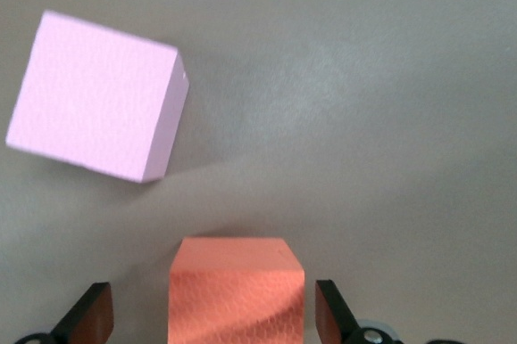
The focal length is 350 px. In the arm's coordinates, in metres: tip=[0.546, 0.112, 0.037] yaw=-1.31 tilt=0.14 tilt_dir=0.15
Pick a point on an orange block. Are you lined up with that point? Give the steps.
Orange block: at (237, 291)
Going straight down, the gripper lands at: (215, 285)
Error right in the image ≈ 0.011 m
Error up in the image ≈ 0.004 m
Image right, in the arm's axes = (cos(yaw), sin(yaw)) = (cos(-1.31), sin(-1.31)) = (0.258, -0.966)
Image up, in the arm's axes = (-sin(yaw), cos(yaw)) = (0.966, 0.258)
Move = error right · image right + error up · image up = 0.011 · (0.258, -0.966) + 0.004 · (0.966, 0.258) = (0.007, -0.010) m
Goal = tip + move = (0.546, 0.112) + (0.007, -0.010) = (0.553, 0.102) m
Length of the move = √(0.007² + (-0.010)²) = 0.012 m
Lined up (within 0.02 m)? 0.012 < 0.02, so yes
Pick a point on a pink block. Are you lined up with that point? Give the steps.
Pink block: at (99, 105)
Going straight down, the gripper lands at: (215, 285)
Error right in the image ≈ -0.046 m
Error up in the image ≈ 0.081 m
Image right, in the arm's axes = (cos(yaw), sin(yaw)) = (cos(-1.31), sin(-1.31)) = (0.258, -0.966)
Image up, in the arm's axes = (-sin(yaw), cos(yaw)) = (0.966, 0.258)
Move = error right · image right + error up · image up = -0.046 · (0.258, -0.966) + 0.081 · (0.966, 0.258) = (0.066, 0.065) m
Goal = tip + move = (0.546, 0.112) + (0.066, 0.065) = (0.612, 0.177) m
Length of the move = √(0.066² + 0.065²) = 0.093 m
Lined up (within 0.02 m)? 0.093 ≥ 0.02, so no
